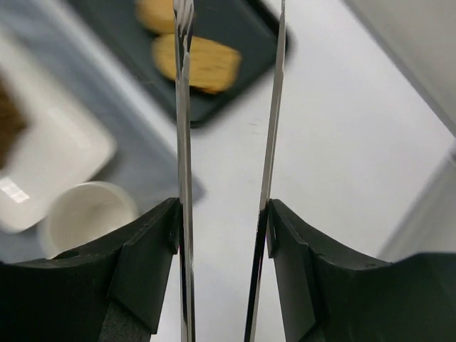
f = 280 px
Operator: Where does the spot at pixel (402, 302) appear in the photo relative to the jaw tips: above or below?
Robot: In the photo, the spot at pixel (402, 302) is below the jaw tips.
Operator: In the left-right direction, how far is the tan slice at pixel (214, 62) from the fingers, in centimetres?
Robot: Probably 2.4 centimetres to the left.
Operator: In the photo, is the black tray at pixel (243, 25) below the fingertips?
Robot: No.
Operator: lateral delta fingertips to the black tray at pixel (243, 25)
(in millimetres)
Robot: Should be 17 millimetres to the right.
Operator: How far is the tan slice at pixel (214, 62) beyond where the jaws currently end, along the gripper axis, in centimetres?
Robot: I'd say 29.2 centimetres.
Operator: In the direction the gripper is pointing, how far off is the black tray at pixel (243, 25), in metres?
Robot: Roughly 0.382 metres ahead of the tips.
